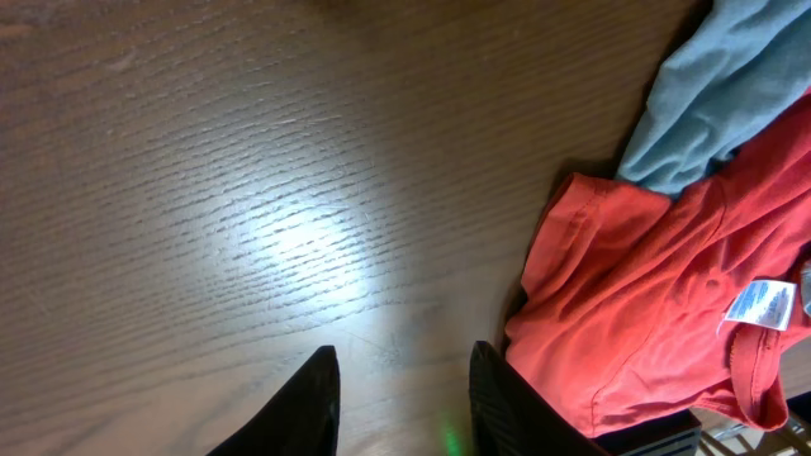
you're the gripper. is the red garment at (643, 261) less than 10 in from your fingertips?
yes
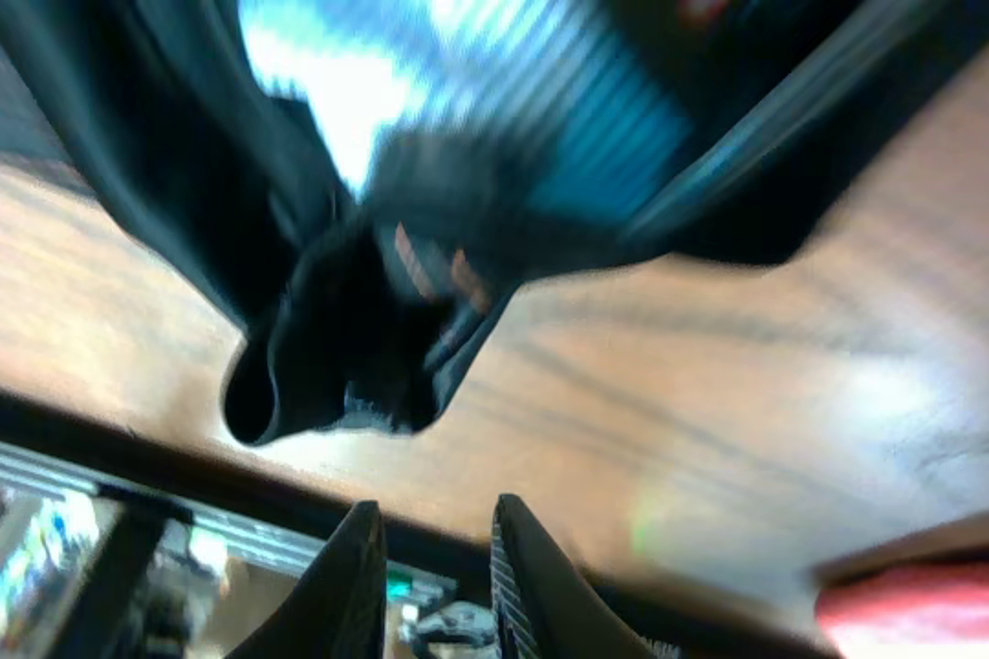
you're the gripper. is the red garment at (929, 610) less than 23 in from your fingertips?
yes
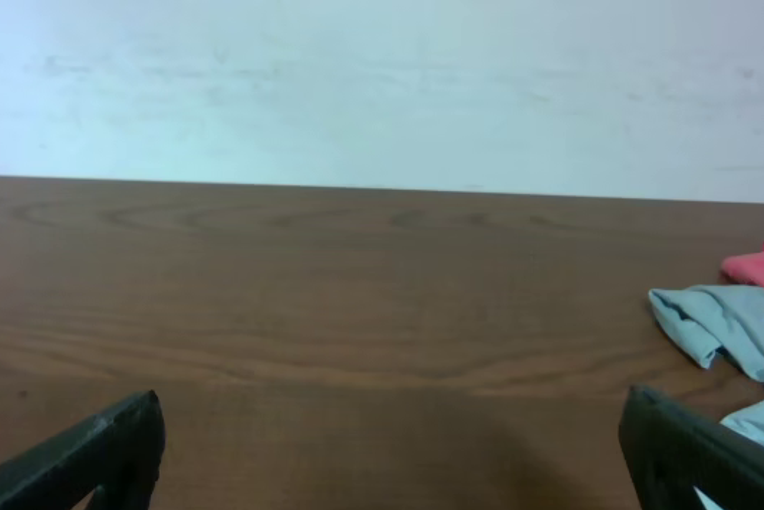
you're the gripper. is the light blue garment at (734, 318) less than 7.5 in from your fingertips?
no
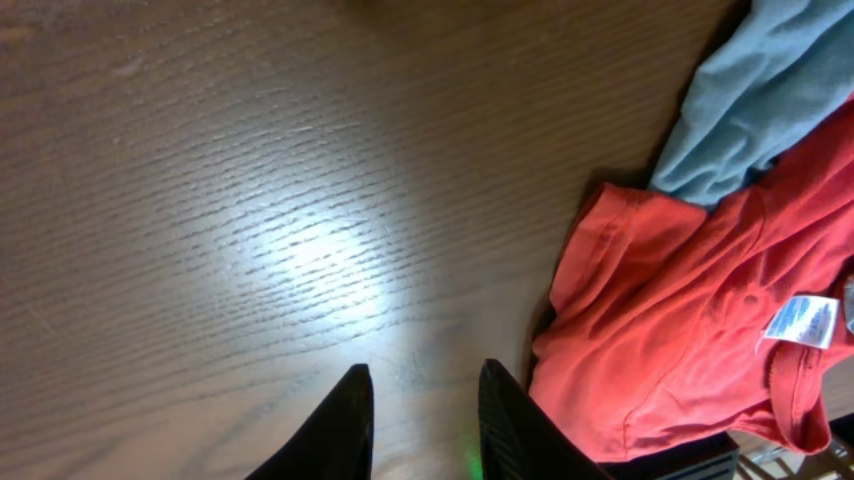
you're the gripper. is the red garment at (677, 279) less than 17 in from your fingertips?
yes
